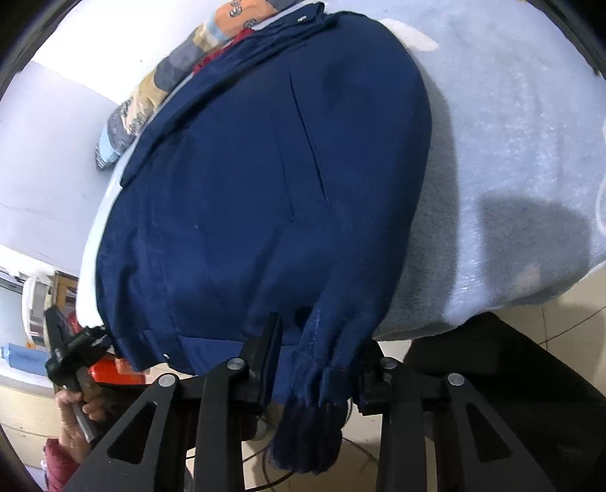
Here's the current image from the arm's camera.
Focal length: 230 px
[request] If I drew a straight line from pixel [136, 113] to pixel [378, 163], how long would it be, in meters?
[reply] 0.978 meters
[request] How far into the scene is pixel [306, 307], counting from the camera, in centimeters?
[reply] 11.1 centimeters
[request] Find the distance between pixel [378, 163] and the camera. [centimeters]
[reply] 9.5 centimeters
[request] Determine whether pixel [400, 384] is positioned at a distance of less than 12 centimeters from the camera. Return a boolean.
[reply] true
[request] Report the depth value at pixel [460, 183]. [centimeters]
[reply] 8.2 centimeters
